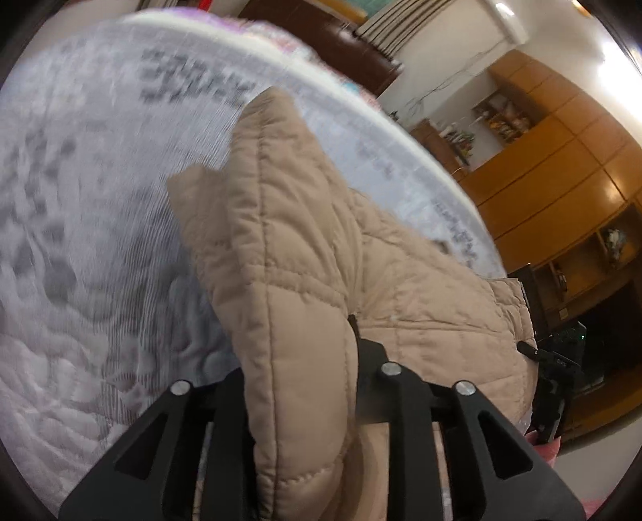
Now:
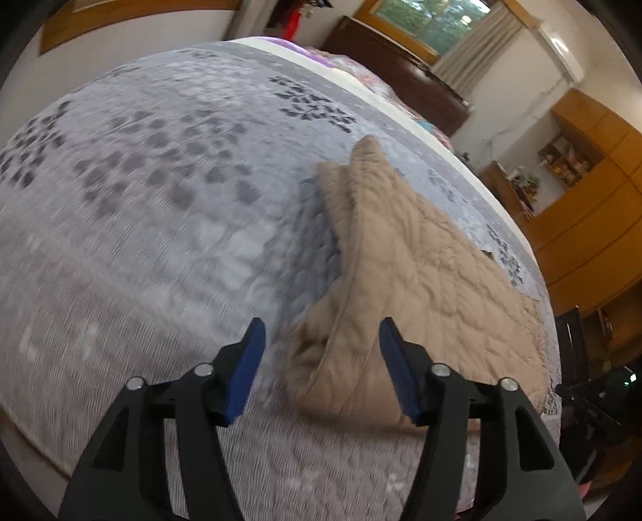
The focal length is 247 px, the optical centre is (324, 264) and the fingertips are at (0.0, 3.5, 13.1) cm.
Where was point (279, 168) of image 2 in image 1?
[109, 205]
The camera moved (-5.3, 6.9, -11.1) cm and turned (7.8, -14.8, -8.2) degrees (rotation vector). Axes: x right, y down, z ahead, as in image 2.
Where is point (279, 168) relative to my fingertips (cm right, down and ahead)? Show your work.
Same point in image 1: (109, 205)
Lens distortion: too large to triangulate
Depth: about 26.2 cm
Right of the camera: about -5.1 cm
Down from the camera: about -10.8 cm
From the fingertips = (right, down, depth) - fingertips = (-5.1, -10.8, 26.2) - (0.0, 3.5, 13.1) = (-5.1, -14.3, 13.1) cm
Between the fingers? no
